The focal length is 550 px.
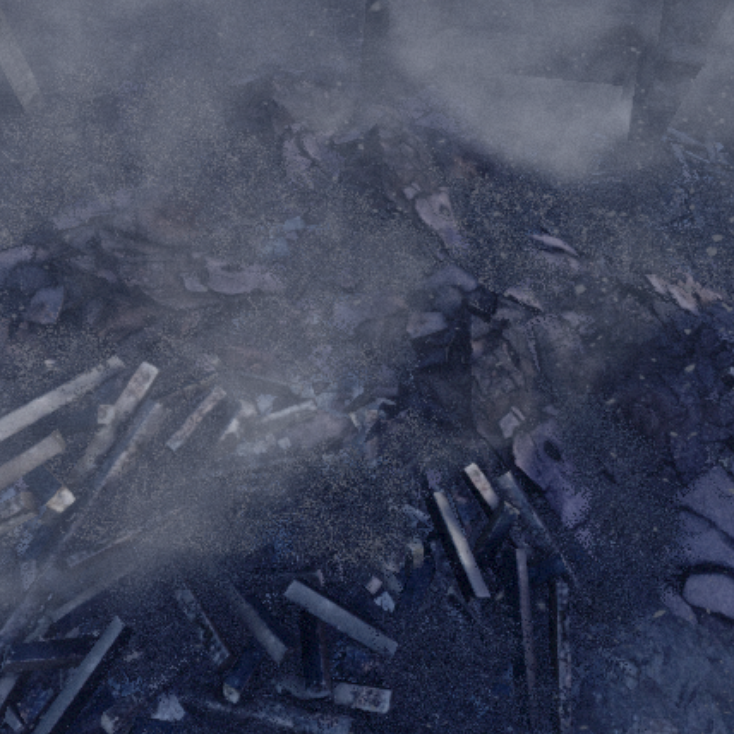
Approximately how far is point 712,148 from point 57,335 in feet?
40.5

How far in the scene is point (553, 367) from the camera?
729cm

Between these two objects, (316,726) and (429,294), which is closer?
(316,726)

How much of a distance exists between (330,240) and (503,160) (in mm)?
3872

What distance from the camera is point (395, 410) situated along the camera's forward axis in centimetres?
700

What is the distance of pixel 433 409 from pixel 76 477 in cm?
405

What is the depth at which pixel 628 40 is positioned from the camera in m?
9.92

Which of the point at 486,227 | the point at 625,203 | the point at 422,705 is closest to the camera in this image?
the point at 422,705

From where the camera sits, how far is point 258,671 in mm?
5362

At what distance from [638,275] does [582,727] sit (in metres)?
6.23

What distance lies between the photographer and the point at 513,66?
420 inches

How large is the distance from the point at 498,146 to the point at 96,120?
737 centimetres

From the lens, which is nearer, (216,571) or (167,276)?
(216,571)

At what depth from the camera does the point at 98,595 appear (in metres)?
5.49

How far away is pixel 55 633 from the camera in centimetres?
557

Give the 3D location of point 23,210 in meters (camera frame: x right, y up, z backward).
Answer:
(-4.90, 2.29, -8.19)

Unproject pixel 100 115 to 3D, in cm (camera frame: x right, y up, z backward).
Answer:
(-481, 461, -1017)

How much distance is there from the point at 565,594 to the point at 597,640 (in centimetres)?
75

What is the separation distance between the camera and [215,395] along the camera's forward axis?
6.70 meters

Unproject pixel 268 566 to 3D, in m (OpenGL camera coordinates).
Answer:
(-0.99, -2.05, -5.88)

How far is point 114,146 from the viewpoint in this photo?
902cm

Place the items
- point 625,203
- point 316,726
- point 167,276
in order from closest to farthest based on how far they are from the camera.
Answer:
point 316,726 < point 167,276 < point 625,203

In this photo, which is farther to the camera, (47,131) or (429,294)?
(47,131)
